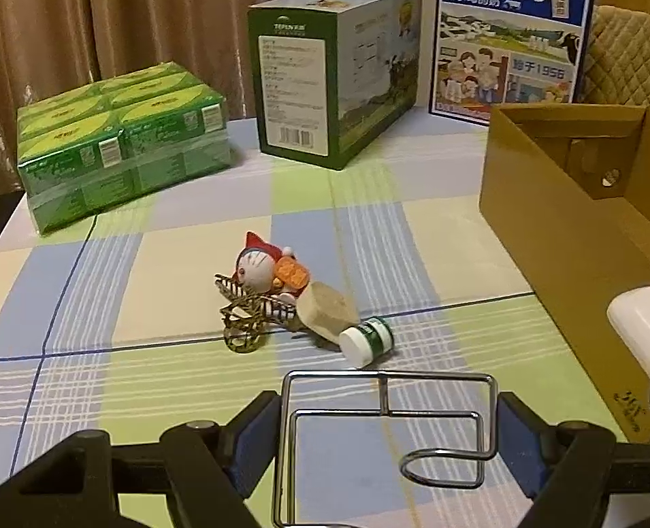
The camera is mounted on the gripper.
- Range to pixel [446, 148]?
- 67.6 centimetres.
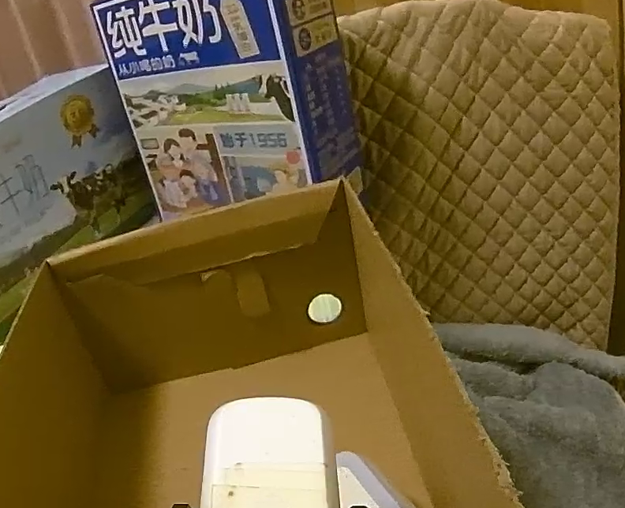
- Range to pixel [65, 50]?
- 133.3 centimetres.
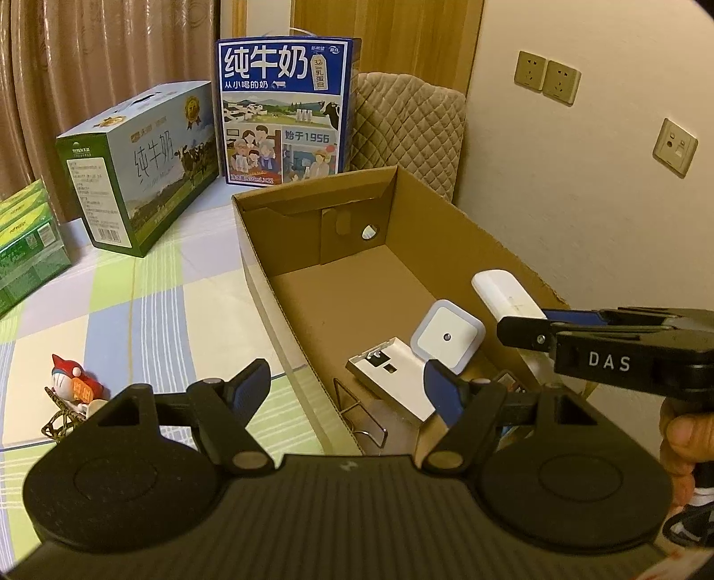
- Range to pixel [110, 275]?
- 39.9 centimetres.
